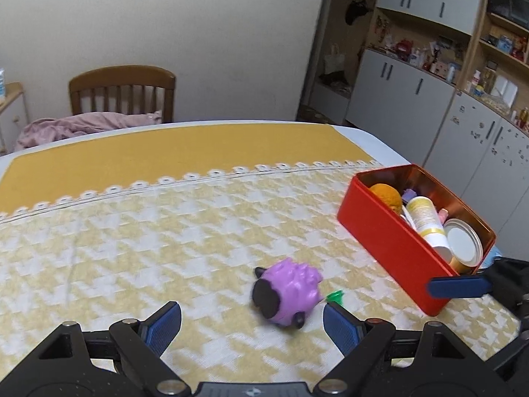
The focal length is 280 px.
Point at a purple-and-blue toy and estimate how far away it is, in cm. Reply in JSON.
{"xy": [284, 294], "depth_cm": 20.4}
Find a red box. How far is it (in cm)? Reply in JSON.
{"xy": [401, 251], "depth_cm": 26.6}
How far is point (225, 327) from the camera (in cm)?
21.9
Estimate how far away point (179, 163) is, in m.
0.38
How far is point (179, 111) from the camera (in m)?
1.09
